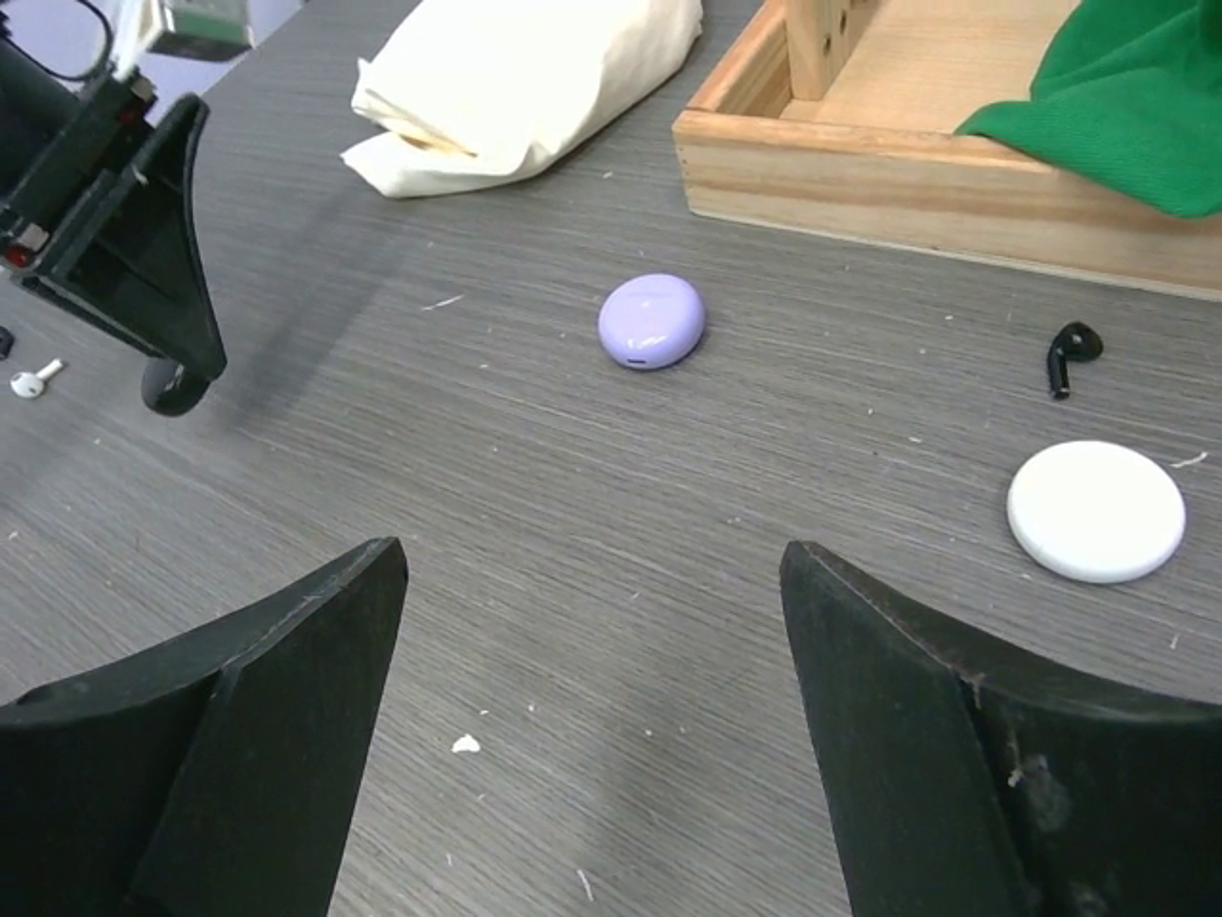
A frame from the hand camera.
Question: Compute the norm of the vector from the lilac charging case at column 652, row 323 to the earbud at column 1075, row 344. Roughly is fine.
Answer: 17 cm

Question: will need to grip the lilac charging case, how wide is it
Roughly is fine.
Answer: 5 cm or so.

